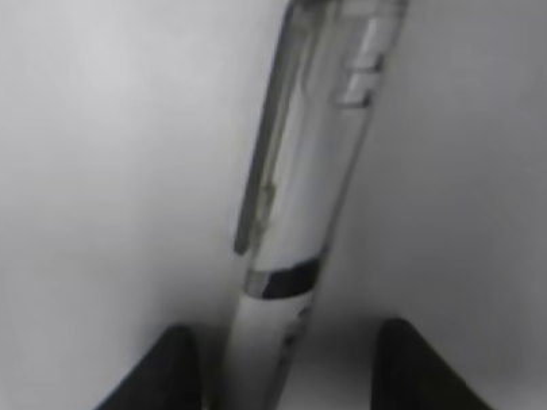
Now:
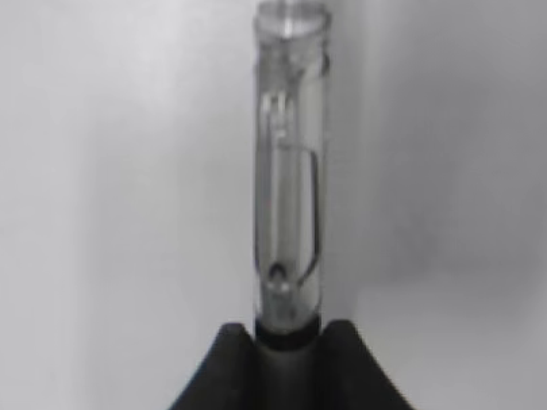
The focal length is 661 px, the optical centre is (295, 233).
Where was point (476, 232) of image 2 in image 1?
[498, 269]
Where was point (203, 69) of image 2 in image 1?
[87, 165]
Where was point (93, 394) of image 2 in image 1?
out of view
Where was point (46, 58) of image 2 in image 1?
out of view
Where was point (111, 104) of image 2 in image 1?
out of view
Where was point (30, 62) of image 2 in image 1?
out of view
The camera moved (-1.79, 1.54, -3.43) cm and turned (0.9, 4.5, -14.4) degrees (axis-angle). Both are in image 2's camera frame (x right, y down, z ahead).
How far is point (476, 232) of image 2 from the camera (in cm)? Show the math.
Match in image 1: (498, 269)
Lens distortion: small
With the camera's turn undone = (498, 269) rotated by (-0.9, -4.5, 14.4) degrees = (427, 321)
Parallax in y = 321 − 232 = 89 px
Pixels from centre = 321 − 233 = 88 px
Depth = (focal length × move down − pixels from centre × move ahead) / parallax = (661 × 1.54 − 88 × (-3.43)) / 89 = (1017.94 − (-301.84)) / 89 = 1319.78 / 89 = 14.8 cm
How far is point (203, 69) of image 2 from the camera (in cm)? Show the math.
Match in image 1: (87, 165)
Lens distortion: small
With the camera's turn undone = (87, 165) rotated by (-0.9, -4.5, 14.4) degrees = (52, 116)
Parallax in x = 52 − 203 = -151 px
Pixels from centre = 52 − 295 = -243 px
Depth = (focal length × move right − pixels from centre × move ahead) / parallax = (661 × (-1.79) − (-243) × (-3.43)) / (-151) = (-1183.19 − 833.49) / (-151) = -2016.68 / (-151) = 13.4 cm
